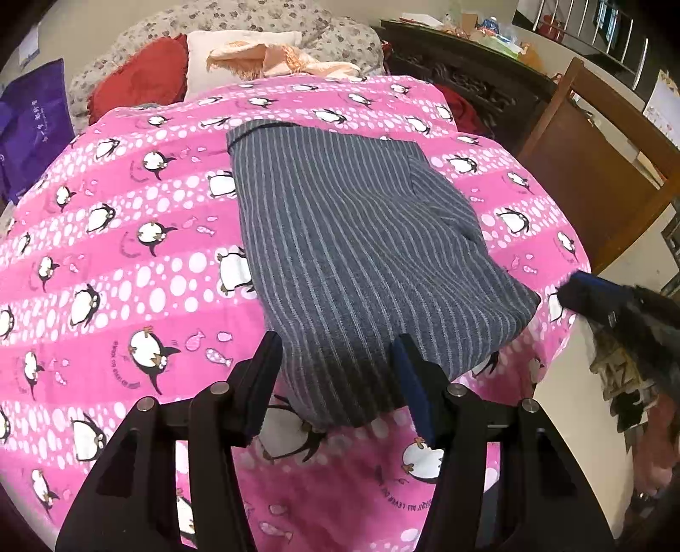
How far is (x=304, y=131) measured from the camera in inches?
10.27

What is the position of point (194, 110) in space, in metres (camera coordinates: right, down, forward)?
(-0.249, -0.296, 0.340)

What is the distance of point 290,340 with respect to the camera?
5.57 inches

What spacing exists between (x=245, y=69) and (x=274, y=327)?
0.775 meters

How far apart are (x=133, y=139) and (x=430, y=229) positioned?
43.3 centimetres

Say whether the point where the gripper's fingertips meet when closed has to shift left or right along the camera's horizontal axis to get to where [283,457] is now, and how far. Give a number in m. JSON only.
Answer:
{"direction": "left", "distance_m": 0.035}

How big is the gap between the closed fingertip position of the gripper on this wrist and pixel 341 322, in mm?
15

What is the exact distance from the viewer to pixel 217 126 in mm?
302

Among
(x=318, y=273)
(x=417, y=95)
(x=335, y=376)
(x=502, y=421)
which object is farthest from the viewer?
(x=417, y=95)

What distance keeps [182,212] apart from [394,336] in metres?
0.245

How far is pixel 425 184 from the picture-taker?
24.9cm

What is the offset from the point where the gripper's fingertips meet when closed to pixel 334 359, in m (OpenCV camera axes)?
(-0.001, 0.008, 0.002)

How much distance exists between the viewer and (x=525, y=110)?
1.645ft

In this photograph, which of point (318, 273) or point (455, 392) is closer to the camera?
point (455, 392)

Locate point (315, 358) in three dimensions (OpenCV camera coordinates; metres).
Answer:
(-0.011, 0.042, 0.134)

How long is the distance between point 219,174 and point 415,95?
1.736ft

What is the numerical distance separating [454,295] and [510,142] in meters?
0.779

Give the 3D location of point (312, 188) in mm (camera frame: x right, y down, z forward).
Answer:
(-21, -79, 221)

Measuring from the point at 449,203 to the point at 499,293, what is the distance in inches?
4.28

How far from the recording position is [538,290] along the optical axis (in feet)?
0.862

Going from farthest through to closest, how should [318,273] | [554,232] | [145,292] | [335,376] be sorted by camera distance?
[554,232] > [145,292] > [318,273] > [335,376]

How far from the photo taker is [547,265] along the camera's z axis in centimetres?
27.5

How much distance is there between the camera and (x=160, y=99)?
0.530 meters

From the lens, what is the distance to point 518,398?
0.201 metres

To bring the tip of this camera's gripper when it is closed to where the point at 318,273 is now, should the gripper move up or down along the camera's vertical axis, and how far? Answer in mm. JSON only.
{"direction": "up", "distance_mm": 38}

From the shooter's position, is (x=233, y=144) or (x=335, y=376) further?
(x=233, y=144)

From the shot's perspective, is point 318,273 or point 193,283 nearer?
point 318,273
